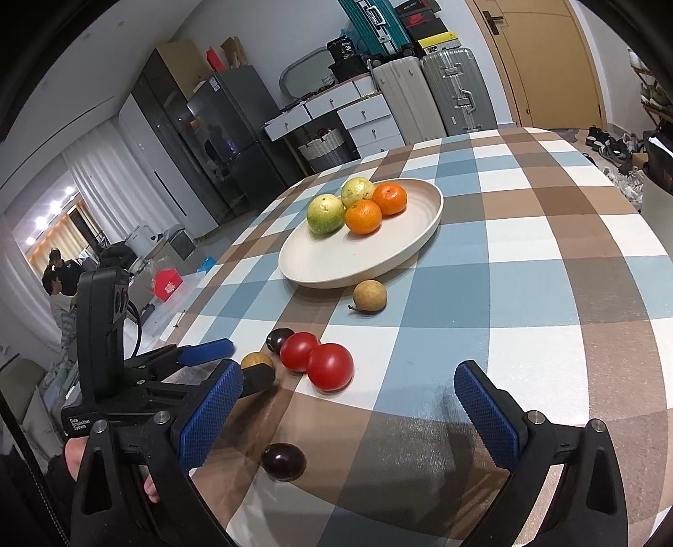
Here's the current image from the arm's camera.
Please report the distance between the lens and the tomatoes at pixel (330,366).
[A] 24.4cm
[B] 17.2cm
[B] 17.2cm
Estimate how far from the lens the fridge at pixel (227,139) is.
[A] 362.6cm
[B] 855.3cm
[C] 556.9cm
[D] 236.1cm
[D] 236.1cm
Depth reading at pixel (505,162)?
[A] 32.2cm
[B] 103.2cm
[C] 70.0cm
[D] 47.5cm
[A] 32.2cm
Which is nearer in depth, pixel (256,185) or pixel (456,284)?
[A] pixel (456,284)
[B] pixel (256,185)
[A] pixel (456,284)
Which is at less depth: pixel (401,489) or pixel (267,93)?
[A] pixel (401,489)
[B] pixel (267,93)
[A] pixel (401,489)
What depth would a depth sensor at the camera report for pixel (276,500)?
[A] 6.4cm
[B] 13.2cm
[B] 13.2cm
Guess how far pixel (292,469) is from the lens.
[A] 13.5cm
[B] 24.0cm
[A] 13.5cm
